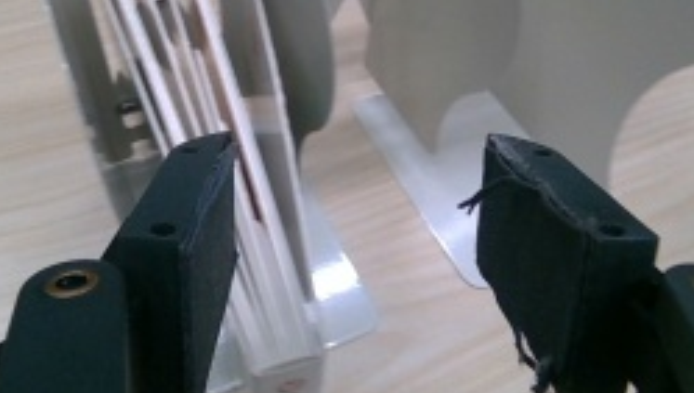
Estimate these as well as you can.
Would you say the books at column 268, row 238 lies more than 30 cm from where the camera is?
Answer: no
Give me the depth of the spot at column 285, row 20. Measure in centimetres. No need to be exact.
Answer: 21 cm
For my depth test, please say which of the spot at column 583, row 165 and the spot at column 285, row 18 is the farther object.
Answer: the spot at column 583, row 165
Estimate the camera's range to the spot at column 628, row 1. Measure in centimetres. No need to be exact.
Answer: 26 cm
